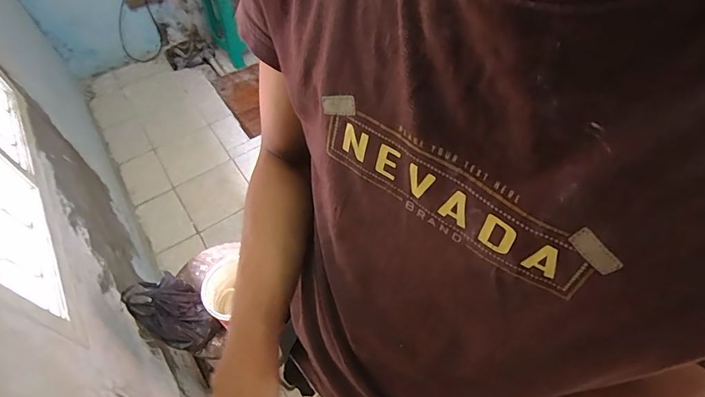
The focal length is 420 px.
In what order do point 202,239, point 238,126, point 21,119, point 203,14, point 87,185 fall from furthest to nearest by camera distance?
point 203,14 > point 238,126 > point 202,239 > point 87,185 > point 21,119

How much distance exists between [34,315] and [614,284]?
32.54 inches

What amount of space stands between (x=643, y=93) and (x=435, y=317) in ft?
0.647

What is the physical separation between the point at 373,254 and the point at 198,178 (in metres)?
1.805

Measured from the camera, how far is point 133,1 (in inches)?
95.13

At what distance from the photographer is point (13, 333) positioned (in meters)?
0.614

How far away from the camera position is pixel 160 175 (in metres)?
1.965

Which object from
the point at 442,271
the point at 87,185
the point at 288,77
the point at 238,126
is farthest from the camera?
the point at 238,126

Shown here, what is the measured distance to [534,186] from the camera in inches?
7.81

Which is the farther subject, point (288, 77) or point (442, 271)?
point (288, 77)

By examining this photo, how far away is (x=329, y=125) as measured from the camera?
267 millimetres

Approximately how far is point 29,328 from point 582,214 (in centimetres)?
79.5

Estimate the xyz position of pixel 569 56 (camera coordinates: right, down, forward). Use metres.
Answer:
(0.083, -0.054, 0.158)

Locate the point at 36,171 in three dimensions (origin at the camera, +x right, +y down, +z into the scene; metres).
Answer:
(-0.767, -0.065, 1.011)

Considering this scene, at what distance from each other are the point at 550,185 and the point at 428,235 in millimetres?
86

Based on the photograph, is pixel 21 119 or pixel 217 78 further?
pixel 217 78

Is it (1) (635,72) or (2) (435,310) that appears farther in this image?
(2) (435,310)

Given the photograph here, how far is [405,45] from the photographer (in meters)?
0.204

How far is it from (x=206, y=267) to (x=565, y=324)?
110.1 cm

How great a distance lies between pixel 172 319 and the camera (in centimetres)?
102.2

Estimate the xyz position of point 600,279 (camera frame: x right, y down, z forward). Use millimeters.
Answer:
(124, 40, 208)

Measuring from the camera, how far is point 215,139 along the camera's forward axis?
81.85 inches

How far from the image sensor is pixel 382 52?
0.220m
